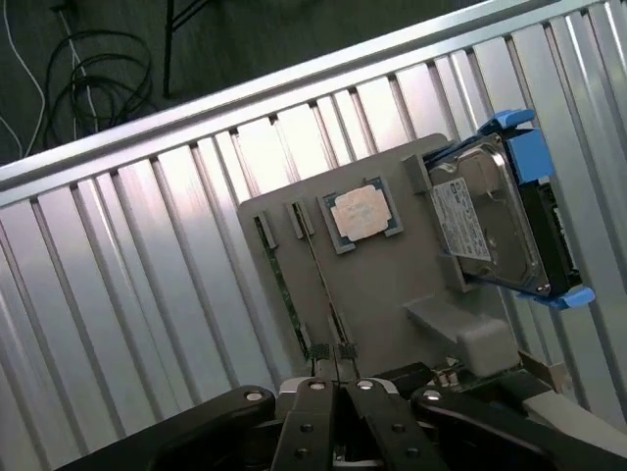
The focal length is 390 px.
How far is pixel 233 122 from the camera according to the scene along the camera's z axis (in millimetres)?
364

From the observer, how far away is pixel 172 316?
14.48 inches

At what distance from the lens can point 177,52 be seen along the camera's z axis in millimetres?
1178

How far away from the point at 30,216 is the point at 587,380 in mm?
567

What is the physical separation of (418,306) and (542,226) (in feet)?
0.497

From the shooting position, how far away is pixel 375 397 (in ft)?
0.333

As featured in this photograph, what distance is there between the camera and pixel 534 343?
379mm

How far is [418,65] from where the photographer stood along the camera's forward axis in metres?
0.367

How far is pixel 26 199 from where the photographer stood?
14.25 inches

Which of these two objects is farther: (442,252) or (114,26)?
(114,26)

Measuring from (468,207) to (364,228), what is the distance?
0.099 m

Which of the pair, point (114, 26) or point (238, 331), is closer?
point (238, 331)

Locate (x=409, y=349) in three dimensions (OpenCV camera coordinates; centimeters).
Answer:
(9.0, 10.2, 35.9)

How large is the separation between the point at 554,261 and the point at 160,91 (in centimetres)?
124.5

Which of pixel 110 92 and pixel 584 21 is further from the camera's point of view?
pixel 110 92

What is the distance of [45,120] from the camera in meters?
1.203

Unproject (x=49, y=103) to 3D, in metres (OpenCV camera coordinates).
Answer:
(-0.829, -0.431, 1.203)

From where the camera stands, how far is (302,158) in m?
0.366

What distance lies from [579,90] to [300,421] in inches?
17.00

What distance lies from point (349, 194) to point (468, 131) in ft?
0.443

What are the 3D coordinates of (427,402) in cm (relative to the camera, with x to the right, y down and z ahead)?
(3.0, 4.2, 9.9)
